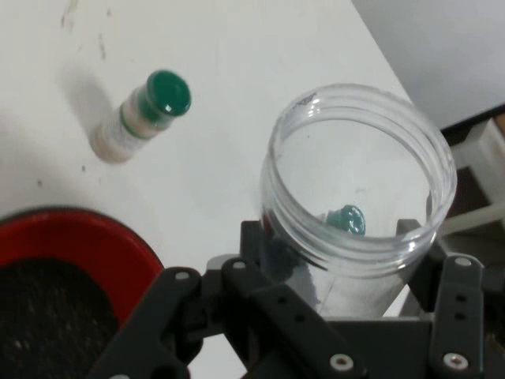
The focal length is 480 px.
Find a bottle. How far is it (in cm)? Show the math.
Pixel: (143, 114)
Opposite edges: (124, 100), (156, 135)
Span in pixels = √((156 − 124)² + (135 − 100)²) = 47 px
Real span ≈ 3.5 cm
Depth = focal length × real span / span in pixels = 480 × 3.5 / 47 = 35.7 cm
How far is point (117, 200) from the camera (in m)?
0.41
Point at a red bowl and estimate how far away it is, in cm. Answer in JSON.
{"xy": [87, 238], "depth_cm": 34.2}
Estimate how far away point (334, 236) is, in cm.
14.6
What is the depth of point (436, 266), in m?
0.16
